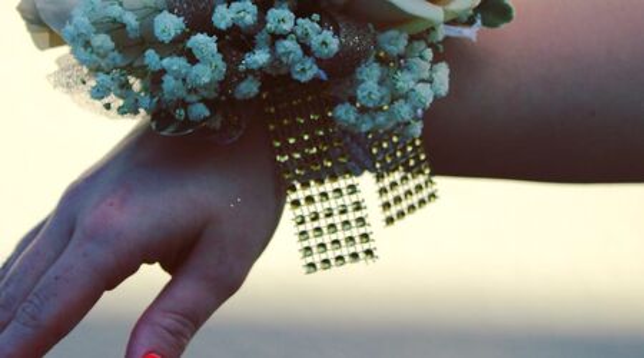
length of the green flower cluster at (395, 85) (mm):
44
